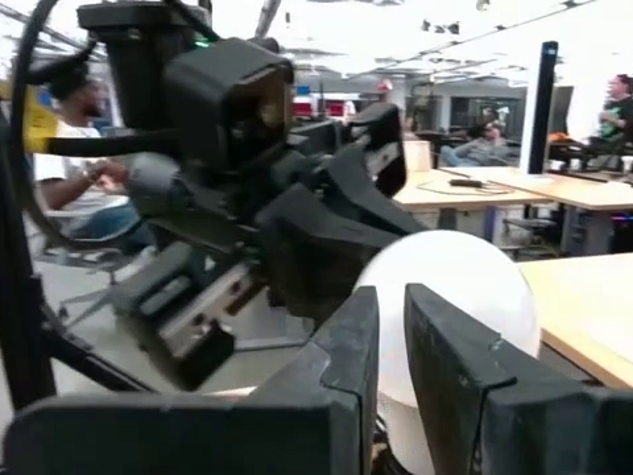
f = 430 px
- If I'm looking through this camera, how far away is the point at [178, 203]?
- It's about 21.5 centimeters away.
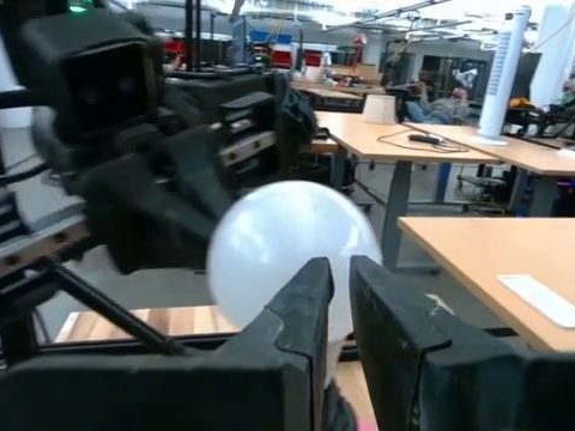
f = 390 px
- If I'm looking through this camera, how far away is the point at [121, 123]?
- It's about 19.2 centimeters away.
